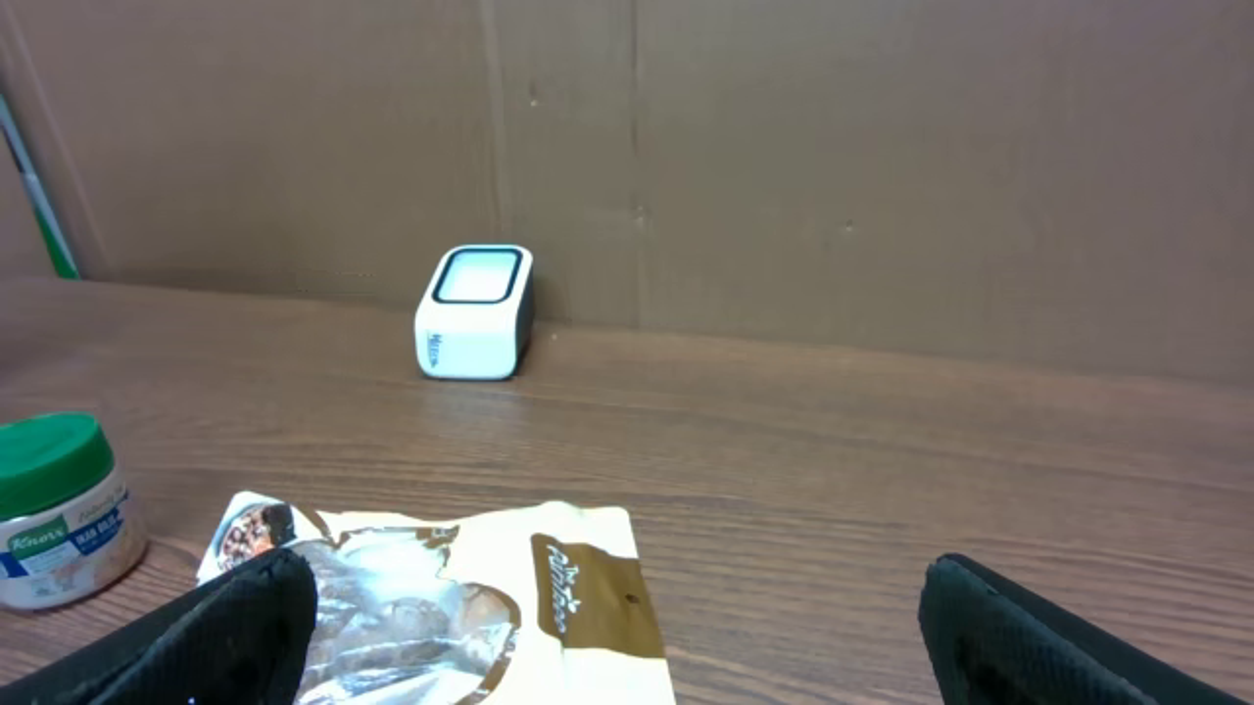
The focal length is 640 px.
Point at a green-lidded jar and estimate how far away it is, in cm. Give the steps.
Position in the image: (71, 527)
Opposite edges: (73, 414), (73, 598)
Size in pixels = 598 - 414 = 184 px
Actual size ≈ 9.7 cm
Distance = focal length × actual size / size in pixels = 640 × 9.7 / 184 = 33.7 cm
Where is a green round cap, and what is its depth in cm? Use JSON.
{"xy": [53, 447], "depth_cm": 32.1}
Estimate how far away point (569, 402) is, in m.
0.523
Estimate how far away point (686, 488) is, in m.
0.415
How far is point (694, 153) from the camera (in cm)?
57.4
